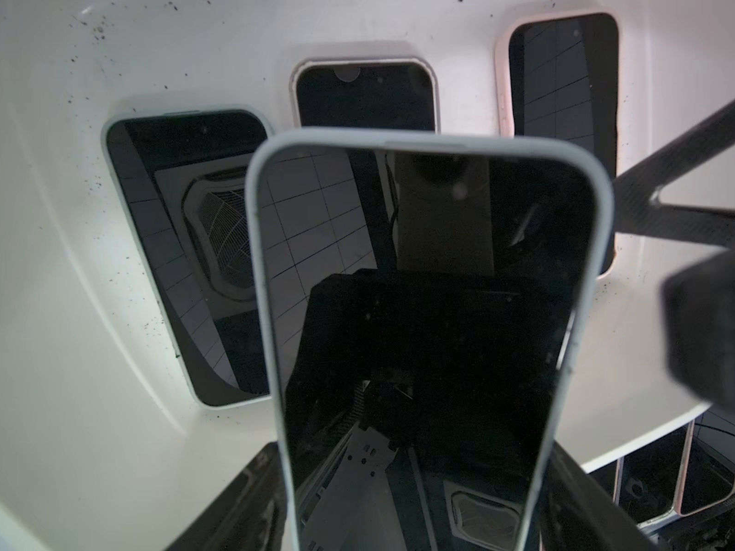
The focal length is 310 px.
<question>the depth at the spot at (95, 74)?</question>
<answer>0.150 m.</answer>
<question>the depth at the spot at (110, 309)?</question>
<answer>0.176 m.</answer>
<question>the depth at the spot at (501, 39)?</question>
<answer>0.160 m.</answer>
